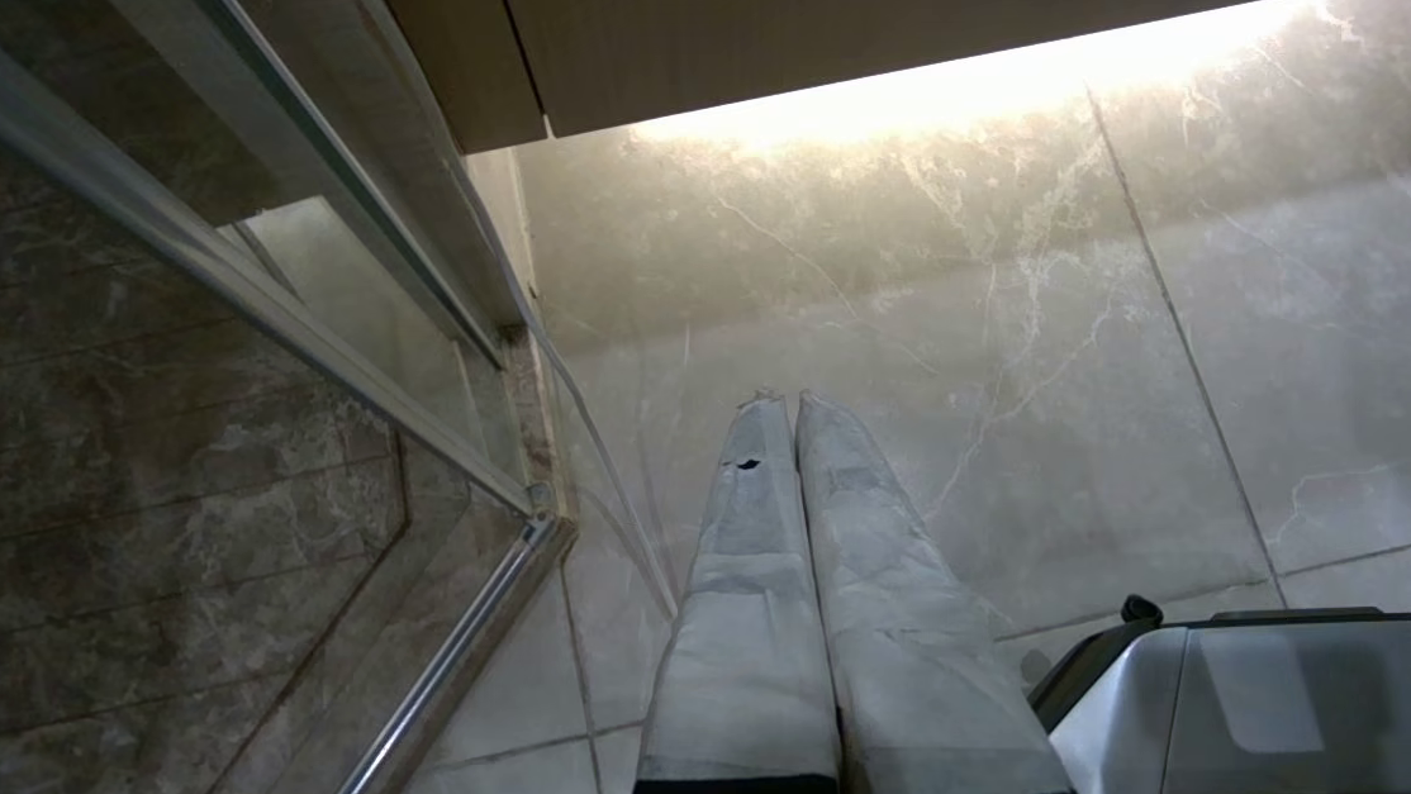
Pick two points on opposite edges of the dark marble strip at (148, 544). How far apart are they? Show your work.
Real size ≈ 7.3 cm
Opposite edges: (142, 512), (160, 597)
Apparent size = sqrt((160 - 142)^2 + (597 - 512)^2) = 87 px
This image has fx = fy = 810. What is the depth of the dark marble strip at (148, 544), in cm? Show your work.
Depth = focal length * real size / apparent size = 810 * 7.3 / 87 = 68.0 cm
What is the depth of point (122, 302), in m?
0.706
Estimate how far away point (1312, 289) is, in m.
0.719
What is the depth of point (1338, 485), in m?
0.677
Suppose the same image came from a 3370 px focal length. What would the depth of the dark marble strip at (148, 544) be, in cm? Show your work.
Depth = focal length * real size / apparent size = 3370 * 7.3 / 87 = 282.8 cm
